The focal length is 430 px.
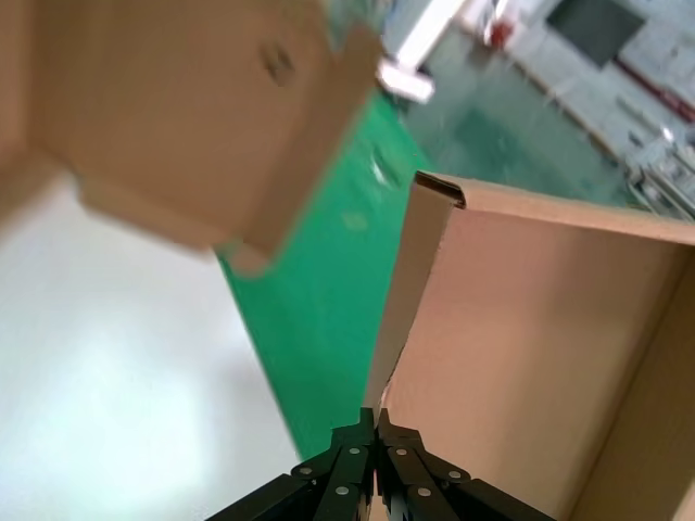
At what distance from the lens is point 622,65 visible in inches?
193.94

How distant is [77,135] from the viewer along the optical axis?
41.2 centimetres

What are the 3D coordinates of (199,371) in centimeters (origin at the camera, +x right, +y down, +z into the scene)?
(-13.3, 9.6, 37.4)

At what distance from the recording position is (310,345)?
0.46 m

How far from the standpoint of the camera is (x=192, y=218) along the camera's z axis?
0.47m

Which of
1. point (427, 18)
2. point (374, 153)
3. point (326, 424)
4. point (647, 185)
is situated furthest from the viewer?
point (647, 185)

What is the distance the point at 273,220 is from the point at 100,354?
8.30 inches

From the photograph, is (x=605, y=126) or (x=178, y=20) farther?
(x=605, y=126)

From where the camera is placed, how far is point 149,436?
1.045 feet

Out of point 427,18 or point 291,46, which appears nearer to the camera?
point 291,46

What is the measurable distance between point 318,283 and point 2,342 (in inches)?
12.41

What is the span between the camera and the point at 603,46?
498.0 centimetres

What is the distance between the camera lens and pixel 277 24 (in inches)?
13.73

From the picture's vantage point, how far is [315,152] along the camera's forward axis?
41.1 cm

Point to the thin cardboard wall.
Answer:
[521,358]

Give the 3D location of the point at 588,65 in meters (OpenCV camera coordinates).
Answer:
(2.905, -2.413, 5.132)

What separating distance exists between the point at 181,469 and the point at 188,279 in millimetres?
183

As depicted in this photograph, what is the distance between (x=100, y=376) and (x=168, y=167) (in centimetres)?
21.3
